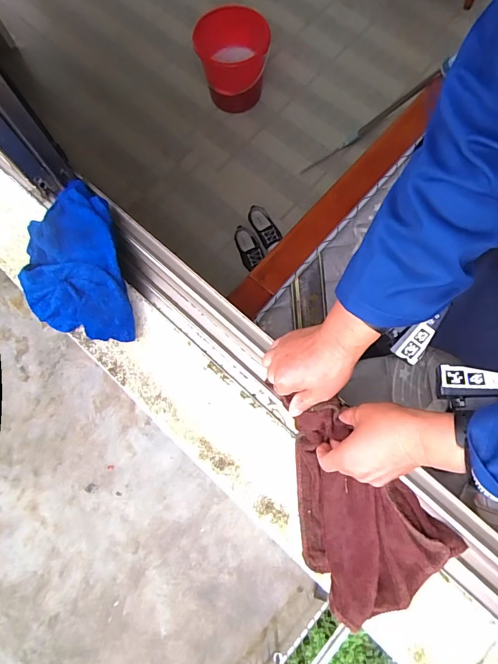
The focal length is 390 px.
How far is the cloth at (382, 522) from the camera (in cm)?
42.3
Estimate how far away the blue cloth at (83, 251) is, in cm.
50.4
